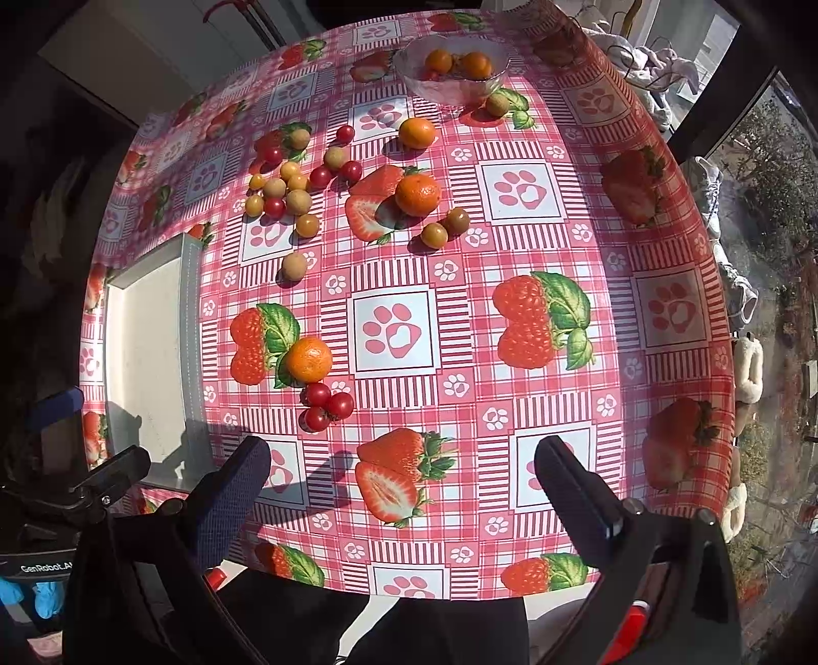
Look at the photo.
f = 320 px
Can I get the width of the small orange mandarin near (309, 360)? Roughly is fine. ~36 mm
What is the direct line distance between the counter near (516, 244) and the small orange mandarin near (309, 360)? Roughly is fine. ~197 mm
